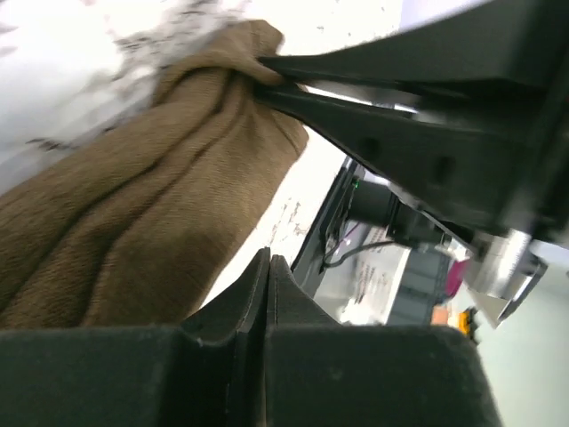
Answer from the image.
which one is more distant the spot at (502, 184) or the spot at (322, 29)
The spot at (322, 29) sits farther back.
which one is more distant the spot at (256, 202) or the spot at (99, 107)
The spot at (256, 202) sits farther back.
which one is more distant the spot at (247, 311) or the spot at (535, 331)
The spot at (535, 331) sits farther back.
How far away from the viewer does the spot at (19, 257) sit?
About 9.2 cm from the camera.
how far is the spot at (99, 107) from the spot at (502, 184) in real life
I get 11.2 cm.
